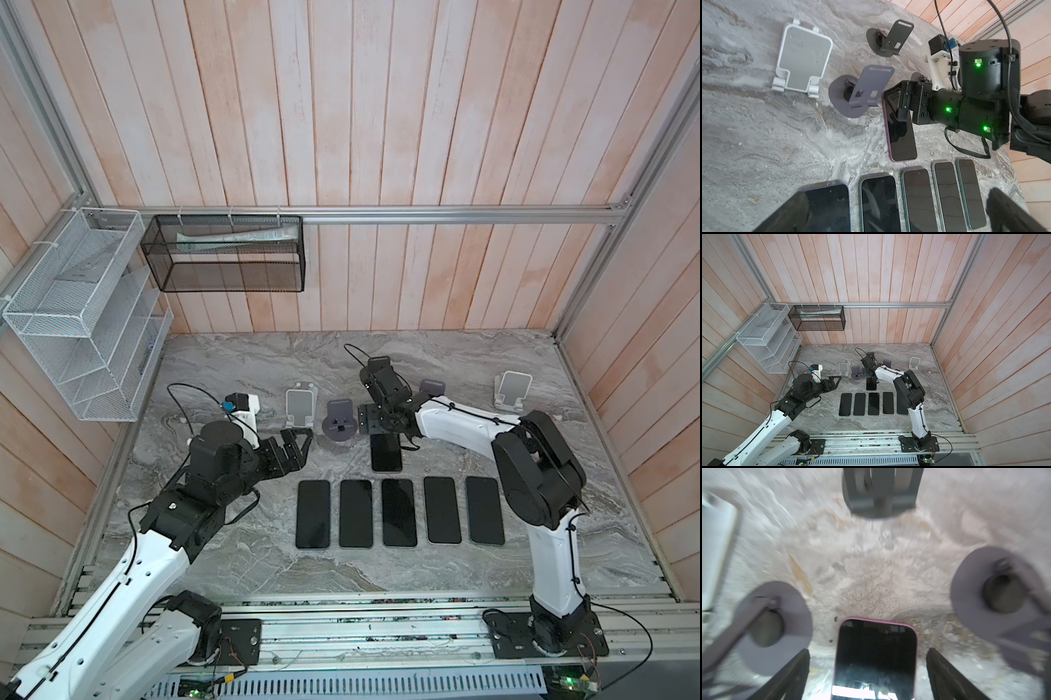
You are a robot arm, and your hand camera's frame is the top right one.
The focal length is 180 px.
Quick one: fingertip distance to the phone at (x=901, y=139)? [inches] Answer: 11.9 inches
